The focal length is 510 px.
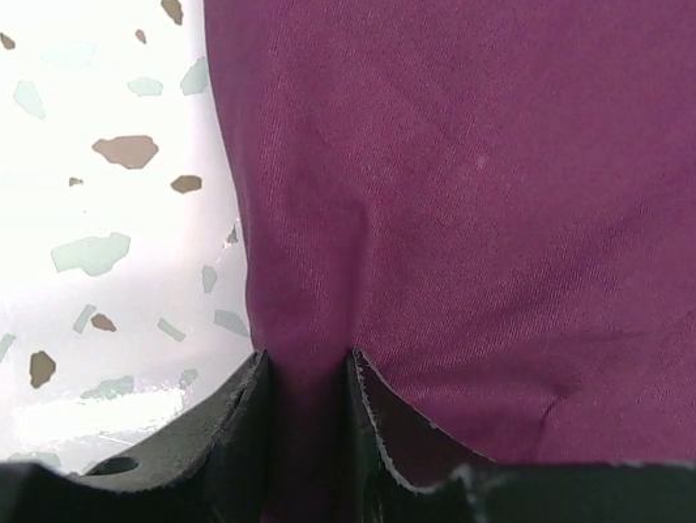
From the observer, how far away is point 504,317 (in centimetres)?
15.8

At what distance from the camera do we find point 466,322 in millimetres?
157

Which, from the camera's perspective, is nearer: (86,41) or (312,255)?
(312,255)

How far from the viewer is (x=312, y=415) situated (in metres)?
0.139

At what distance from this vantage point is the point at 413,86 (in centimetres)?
16.4

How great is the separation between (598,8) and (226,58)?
12.4cm

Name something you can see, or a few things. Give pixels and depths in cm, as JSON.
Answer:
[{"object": "cloth", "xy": [500, 152], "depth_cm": 16.5}]

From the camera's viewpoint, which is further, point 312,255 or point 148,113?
point 148,113

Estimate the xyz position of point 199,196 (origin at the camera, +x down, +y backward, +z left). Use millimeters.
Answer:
(-22, -176, 52)

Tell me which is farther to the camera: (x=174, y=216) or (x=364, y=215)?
(x=174, y=216)

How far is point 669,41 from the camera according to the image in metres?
0.174

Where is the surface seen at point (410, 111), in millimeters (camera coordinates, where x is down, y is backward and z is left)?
(-47, -162, -20)

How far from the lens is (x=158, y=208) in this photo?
0.174m

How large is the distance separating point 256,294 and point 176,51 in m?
0.092

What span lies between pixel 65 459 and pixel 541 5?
0.222 metres

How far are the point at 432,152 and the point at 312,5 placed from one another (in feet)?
0.193

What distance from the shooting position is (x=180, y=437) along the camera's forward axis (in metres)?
0.084

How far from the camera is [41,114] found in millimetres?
167
